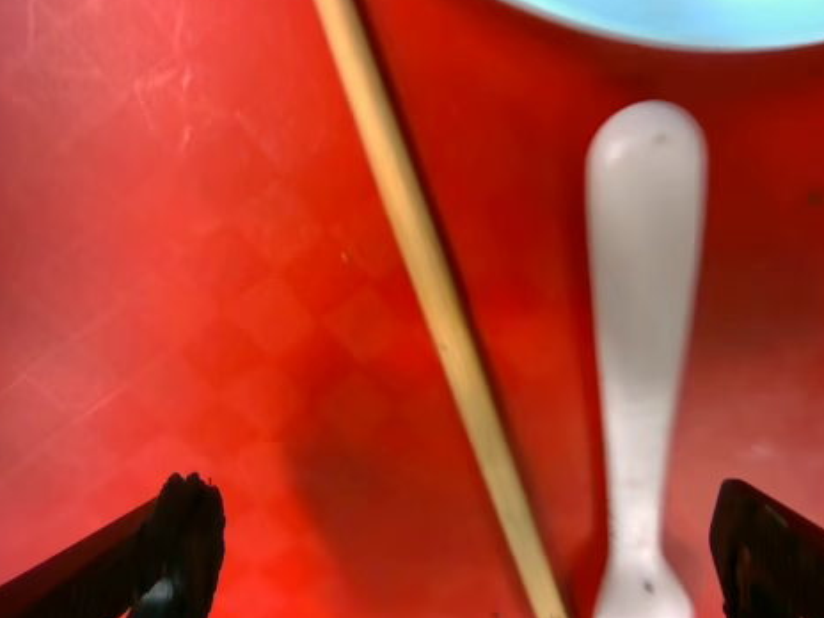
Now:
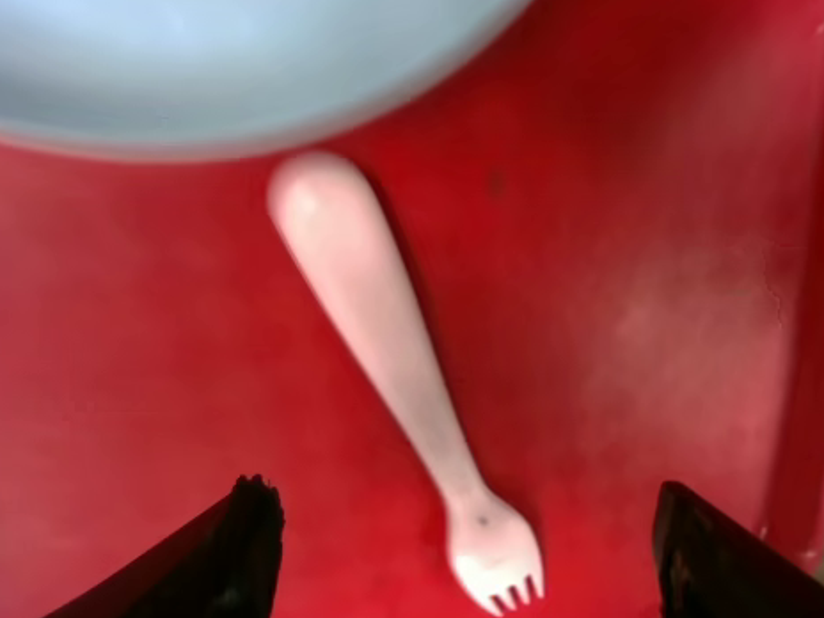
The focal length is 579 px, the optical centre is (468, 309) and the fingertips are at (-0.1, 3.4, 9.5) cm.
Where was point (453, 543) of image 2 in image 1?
[600, 598]
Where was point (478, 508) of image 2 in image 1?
[646, 571]
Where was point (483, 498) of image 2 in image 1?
[655, 562]
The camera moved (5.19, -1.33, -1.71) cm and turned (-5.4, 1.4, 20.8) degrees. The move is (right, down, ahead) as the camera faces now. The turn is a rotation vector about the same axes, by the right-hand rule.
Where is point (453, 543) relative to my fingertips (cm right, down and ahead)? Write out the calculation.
Match in image 1: (600, 598)
Lens distortion: small
Without the rotation = (600, 598) rotated by (5.4, -1.4, -20.8) degrees = (661, 473)
Disparity in x = 661 − 453 = 208 px
Pixels from centre = 661 − 468 = 193 px
Depth = (focal length × move right − pixels from centre × move ahead) / disparity = (579 × 5.19 − 193 × (-1.71)) / 208 = (3005.01 − (-330.03)) / 208 = 3335.04 / 208 = 16.0 cm
Right of the camera = (x − centre x) × depth / focal length = (453 − 468) × 16.0 / 579 = -0.4 cm
Down from the camera = (y − centre y) × depth / focal length = (543 − 309) × 16.0 / 579 = 6.5 cm
Offset = (right, down, depth) − fingertips = (-0.4, 6.5, 16.0) − (-0.1, 3.4, 9.5) = (-0.3, 3.1, 6.5) cm
If I closed now, would that point be between the fingertips? no
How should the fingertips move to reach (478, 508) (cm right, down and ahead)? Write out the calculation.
Match in image 1: (646, 571)
Lens distortion: small
Without the rotation = (646, 571) rotated by (5.4, -1.4, -20.8) degrees = (694, 434)
Disparity in x = 694 − 478 = 216 px
Pixels from centre = 694 − 468 = 226 px
Depth = (focal length × move right − pixels from centre × move ahead) / disparity = (579 × 5.19 − 226 × (-1.71)) / 216 = (3005.01 − (-386.46)) / 216 = 3391.47 / 216 = 15.7 cm
Right of the camera = (x − centre x) × depth / focal length = (478 − 468) × 15.7 / 579 = 0.3 cm
Down from the camera = (y − centre y) × depth / focal length = (508 − 309) × 15.7 / 579 = 5.4 cm
Offset = (right, down, depth) − fingertips = (0.3, 5.4, 15.7) − (-0.1, 3.4, 9.5) = (0.4, 2.0, 6.2) cm
If I closed now, would that point be between the fingertips? no
